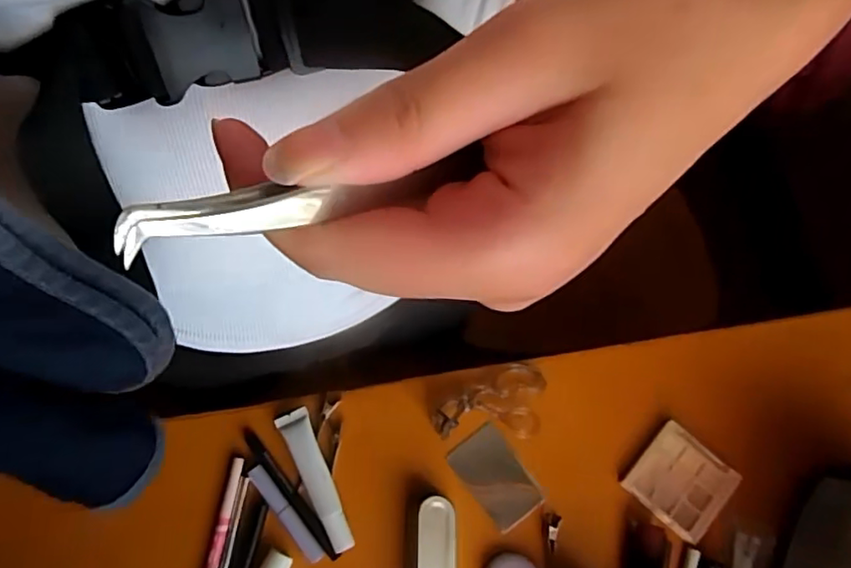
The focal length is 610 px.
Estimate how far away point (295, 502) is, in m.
0.491
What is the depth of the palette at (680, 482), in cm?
50.3
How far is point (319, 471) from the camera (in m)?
0.487
